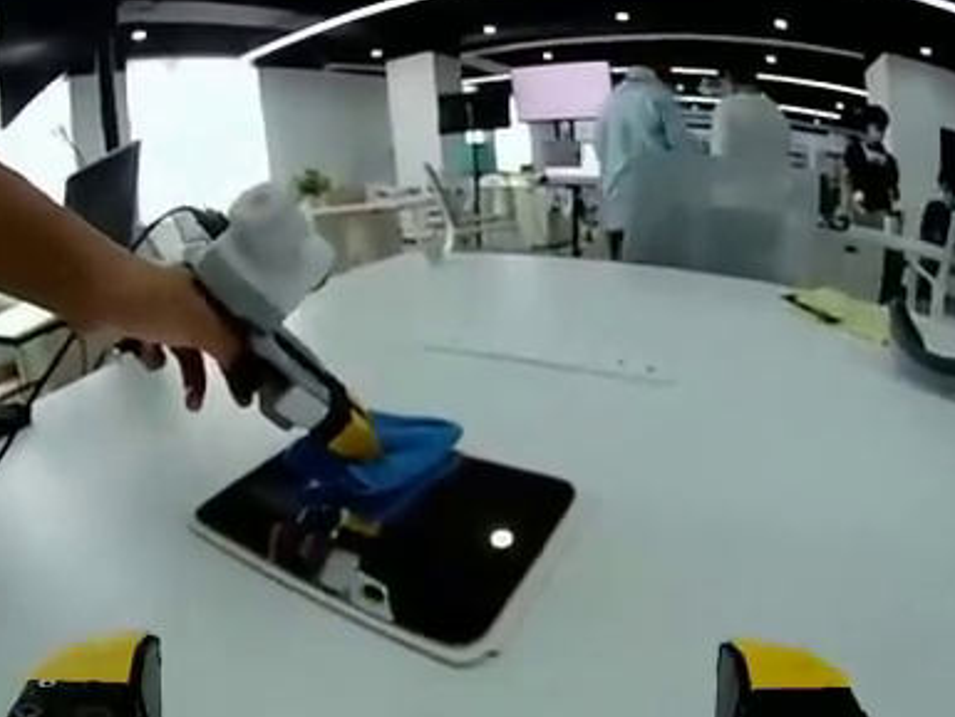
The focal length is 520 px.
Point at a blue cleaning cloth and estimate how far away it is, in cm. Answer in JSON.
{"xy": [375, 487], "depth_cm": 33.8}
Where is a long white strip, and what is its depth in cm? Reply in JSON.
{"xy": [777, 78], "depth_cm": 427.7}
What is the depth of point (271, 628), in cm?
25.1
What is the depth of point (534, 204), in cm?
447.4
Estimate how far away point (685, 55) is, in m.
4.591
